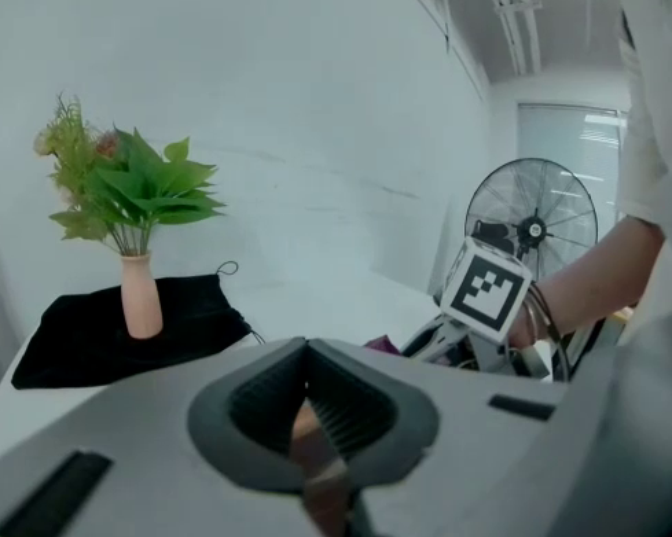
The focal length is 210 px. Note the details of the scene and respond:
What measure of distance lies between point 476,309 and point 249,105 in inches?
19.86

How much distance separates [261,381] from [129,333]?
12.68 inches

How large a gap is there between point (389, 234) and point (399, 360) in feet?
2.497

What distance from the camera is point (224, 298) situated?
38.9 centimetres

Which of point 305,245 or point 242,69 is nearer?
point 242,69

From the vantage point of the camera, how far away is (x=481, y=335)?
16.1 cm

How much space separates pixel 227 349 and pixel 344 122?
23.78 inches

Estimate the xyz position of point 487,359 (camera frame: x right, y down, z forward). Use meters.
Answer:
(0.134, 0.083, 0.162)

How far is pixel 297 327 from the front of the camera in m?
0.377

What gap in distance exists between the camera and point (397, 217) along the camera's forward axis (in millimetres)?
814

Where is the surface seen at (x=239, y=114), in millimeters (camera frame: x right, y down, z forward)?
(-192, -311, 321)

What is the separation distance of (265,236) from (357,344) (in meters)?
0.309

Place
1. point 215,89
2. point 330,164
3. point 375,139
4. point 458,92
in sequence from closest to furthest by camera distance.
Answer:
point 215,89
point 330,164
point 375,139
point 458,92

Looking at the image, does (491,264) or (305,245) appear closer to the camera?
(491,264)

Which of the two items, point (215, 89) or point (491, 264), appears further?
point (215, 89)

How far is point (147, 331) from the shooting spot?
235mm

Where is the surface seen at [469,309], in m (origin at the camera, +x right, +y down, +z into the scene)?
(0.114, 0.037, 0.166)

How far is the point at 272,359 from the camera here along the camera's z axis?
0.085 meters

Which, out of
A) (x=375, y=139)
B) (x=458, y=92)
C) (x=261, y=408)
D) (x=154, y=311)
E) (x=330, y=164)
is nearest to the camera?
(x=261, y=408)

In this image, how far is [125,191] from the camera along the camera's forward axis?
129 millimetres

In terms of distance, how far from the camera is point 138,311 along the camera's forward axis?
219 mm

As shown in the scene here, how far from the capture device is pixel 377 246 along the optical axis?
77.6cm

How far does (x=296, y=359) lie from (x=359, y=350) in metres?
0.030
